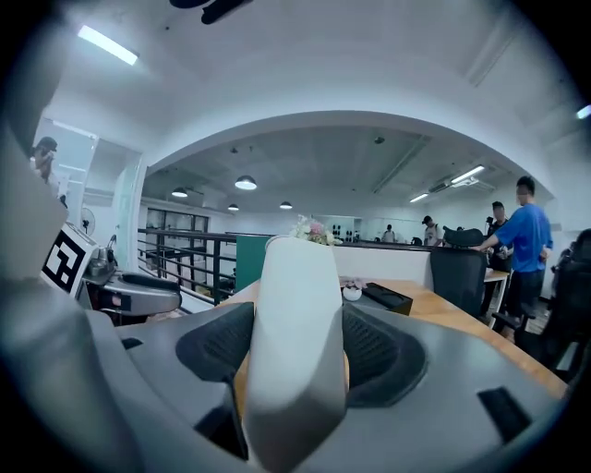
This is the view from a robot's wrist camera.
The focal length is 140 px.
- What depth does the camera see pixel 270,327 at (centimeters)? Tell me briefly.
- In this image, the depth of pixel 270,327 is roughly 7.8 cm.
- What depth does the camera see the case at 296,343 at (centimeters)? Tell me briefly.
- In this image, the depth of the case at 296,343 is roughly 7.5 cm.
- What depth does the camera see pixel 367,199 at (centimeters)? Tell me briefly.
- In this image, the depth of pixel 367,199 is roughly 511.5 cm.
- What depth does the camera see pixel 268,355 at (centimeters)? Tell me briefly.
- In this image, the depth of pixel 268,355 is roughly 6.9 cm.
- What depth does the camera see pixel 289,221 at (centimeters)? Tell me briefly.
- In this image, the depth of pixel 289,221 is roughly 567.2 cm.
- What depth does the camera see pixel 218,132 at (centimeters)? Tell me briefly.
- In this image, the depth of pixel 218,132 is roughly 125.6 cm.
